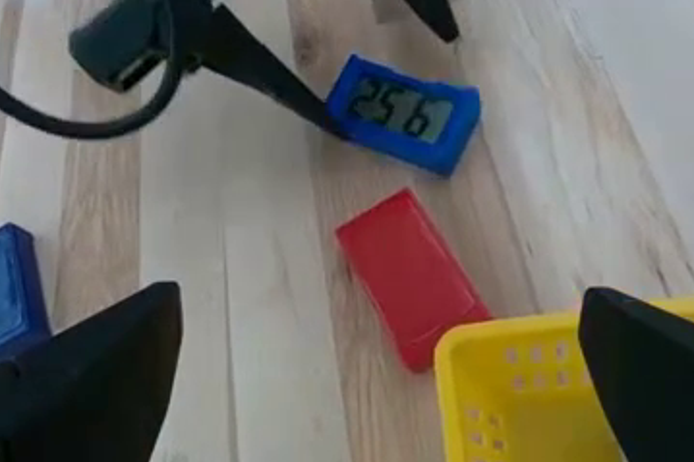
Calculate the distance from the red block at x=404, y=265 to the small blue clock-like block at x=408, y=116. I need it in m.
Answer: 0.066m
I'd like to know the width of the small blue clock-like block at x=408, y=116. I need it in m.
Answer: 0.034m
Measure longest side of the small blue clock-like block at x=408, y=116. I need it in m.
Answer: 0.065m
